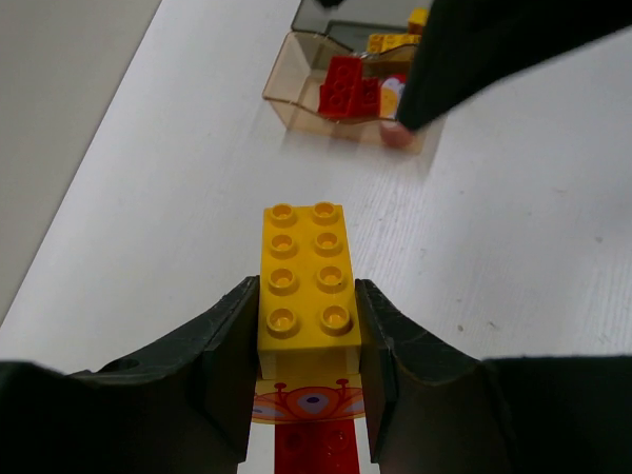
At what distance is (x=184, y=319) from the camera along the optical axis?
424mm

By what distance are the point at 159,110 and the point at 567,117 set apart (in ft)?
1.49

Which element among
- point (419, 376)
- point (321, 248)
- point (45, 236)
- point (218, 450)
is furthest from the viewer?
point (45, 236)

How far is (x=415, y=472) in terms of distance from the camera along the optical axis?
63 millimetres

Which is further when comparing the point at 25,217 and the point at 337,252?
the point at 25,217

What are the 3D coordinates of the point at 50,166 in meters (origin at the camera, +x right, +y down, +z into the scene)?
(-0.308, -0.081, 0.480)

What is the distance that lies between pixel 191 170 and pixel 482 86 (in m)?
0.40

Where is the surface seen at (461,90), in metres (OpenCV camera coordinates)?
(0.044, -0.044, 0.124)

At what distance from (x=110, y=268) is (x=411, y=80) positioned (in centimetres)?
43.3

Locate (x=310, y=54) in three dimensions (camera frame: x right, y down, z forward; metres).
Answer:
(-0.006, -0.199, 0.450)

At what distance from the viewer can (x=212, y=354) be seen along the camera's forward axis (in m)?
0.08

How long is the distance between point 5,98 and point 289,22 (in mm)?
316

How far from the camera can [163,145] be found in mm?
493

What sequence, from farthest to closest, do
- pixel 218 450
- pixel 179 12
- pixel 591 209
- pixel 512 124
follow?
pixel 179 12 → pixel 512 124 → pixel 591 209 → pixel 218 450

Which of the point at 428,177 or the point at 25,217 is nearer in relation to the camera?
the point at 428,177

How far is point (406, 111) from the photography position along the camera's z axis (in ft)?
0.43

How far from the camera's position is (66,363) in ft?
1.44

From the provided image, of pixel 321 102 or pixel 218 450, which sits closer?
pixel 218 450

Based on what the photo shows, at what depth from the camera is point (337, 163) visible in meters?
0.43

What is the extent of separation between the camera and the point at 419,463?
60 mm

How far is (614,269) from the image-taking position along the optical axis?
0.34 metres

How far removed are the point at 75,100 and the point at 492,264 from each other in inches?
19.45

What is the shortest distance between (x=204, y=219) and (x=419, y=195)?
0.23m
